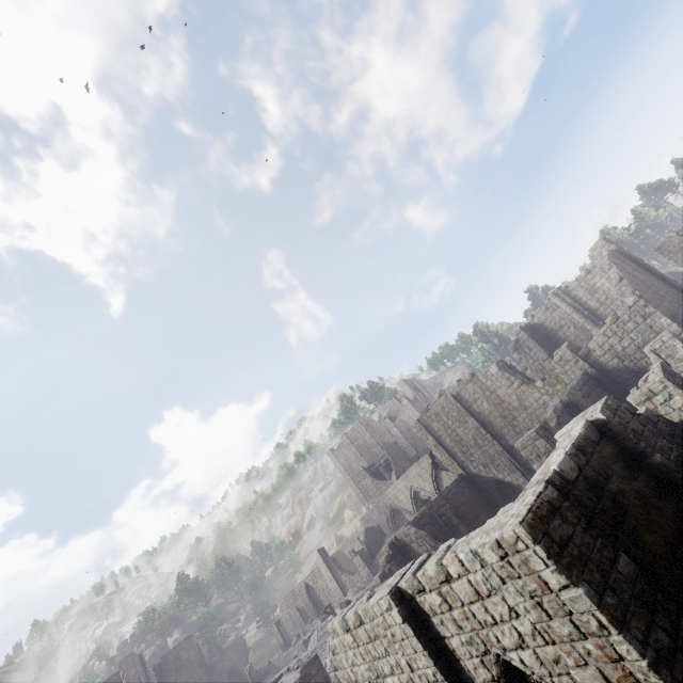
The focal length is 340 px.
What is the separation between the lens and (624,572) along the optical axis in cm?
538

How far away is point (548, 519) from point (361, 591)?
41.6m

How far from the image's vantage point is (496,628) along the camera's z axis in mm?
6707

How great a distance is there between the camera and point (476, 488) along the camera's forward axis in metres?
30.0

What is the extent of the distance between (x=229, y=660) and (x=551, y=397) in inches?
2275

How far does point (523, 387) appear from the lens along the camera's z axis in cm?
2523

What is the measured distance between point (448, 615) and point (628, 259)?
96.6ft

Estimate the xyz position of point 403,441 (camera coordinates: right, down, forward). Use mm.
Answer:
(10637, 17002, 58188)

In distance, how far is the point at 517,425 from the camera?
26.3 metres

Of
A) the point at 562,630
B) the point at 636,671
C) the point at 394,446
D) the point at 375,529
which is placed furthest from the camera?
the point at 394,446

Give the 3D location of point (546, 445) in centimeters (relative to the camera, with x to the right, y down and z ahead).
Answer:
(890, 451, 1479)

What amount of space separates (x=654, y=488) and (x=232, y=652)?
209ft

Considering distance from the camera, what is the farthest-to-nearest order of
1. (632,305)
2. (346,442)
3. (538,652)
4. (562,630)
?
(346,442), (632,305), (538,652), (562,630)

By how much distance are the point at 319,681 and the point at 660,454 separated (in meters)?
21.1

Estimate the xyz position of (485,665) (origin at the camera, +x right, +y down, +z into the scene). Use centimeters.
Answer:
(302, 682, 720)

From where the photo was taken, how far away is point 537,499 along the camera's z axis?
585 centimetres

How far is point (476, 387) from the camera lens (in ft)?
91.9

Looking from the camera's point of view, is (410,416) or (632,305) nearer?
(632,305)

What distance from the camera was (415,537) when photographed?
74.9 feet

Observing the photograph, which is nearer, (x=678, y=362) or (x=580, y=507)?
(x=580, y=507)

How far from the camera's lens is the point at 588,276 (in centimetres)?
2845

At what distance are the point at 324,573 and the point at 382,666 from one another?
1492 inches

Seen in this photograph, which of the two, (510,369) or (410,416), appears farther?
(410,416)
